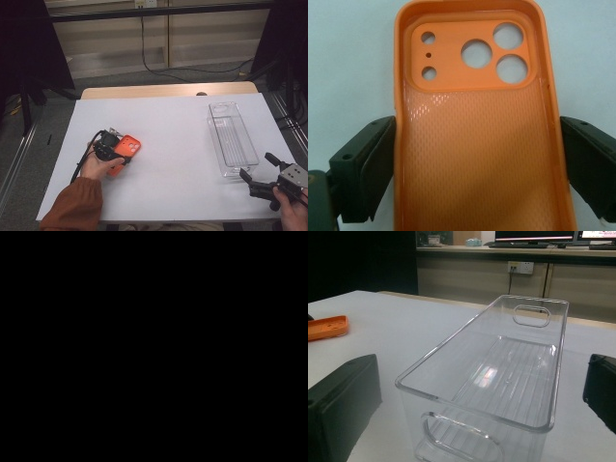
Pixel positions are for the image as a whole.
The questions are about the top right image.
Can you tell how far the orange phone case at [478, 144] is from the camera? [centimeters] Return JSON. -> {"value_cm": 9.0}
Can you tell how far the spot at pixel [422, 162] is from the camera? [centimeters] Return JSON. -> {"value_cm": 8.8}
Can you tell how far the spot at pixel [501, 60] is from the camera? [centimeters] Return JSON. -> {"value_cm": 10.1}
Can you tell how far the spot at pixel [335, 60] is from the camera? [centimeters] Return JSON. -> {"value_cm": 11.4}
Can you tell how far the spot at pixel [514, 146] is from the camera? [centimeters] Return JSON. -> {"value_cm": 9.0}
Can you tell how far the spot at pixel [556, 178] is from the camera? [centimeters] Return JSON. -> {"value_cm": 8.7}
